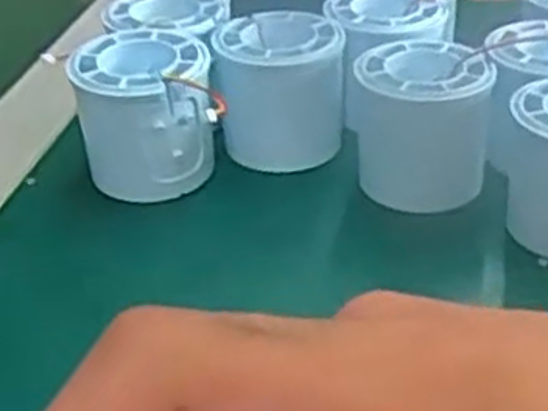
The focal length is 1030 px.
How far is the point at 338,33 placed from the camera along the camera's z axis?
0.43 meters

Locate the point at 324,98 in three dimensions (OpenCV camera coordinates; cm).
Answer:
(2.1, -4.3, 41.9)

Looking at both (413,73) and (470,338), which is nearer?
(470,338)

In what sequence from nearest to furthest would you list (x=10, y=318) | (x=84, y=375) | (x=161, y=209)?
(x=84, y=375)
(x=10, y=318)
(x=161, y=209)

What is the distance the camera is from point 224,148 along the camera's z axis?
44.3cm

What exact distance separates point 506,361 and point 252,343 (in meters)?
0.04

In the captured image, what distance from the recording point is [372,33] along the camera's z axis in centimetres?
42.8

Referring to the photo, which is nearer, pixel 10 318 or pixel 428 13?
pixel 10 318

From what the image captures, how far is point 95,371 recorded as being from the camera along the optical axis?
0.14 metres

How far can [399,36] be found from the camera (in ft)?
1.40

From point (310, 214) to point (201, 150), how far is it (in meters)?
0.05

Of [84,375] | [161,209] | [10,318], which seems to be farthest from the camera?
[161,209]

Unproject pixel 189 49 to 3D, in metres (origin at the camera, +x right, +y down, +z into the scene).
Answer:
(-0.034, -0.063, 0.416)

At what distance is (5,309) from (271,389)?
0.807 feet

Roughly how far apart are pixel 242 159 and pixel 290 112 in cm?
3.3

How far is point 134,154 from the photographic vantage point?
1.351 feet

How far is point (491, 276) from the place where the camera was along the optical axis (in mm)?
374

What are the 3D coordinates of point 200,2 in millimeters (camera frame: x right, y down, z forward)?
(-33, -91, 465)

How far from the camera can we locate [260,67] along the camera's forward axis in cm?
41.2

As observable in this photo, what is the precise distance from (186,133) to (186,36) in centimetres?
4.5

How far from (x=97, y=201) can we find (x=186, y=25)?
0.08 m

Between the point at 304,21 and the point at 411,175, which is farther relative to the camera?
the point at 304,21

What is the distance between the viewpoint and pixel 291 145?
16.99 inches
